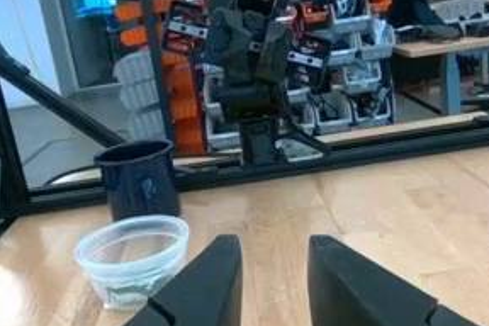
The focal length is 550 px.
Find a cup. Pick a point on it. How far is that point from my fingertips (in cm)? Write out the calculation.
Where the fingertips would meet: pixel (272, 260), depth ~ 10.9 cm
Cup: pixel (134, 165), depth ~ 63.9 cm
Ahead = object depth - fingertip depth = 63.9 - 10.9 = 53.0 cm
Right of the fingertips ~ -10.7 cm
Down from the fingertips ~ -1.9 cm
Distance = sqrt(ahead**2 + right**2 + down**2) = sqrt(53.0**2 + (-10.7)**2 + (-1.9)**2) = 54.1 cm
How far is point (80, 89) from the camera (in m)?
5.528
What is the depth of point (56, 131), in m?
4.683
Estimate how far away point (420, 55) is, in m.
2.295
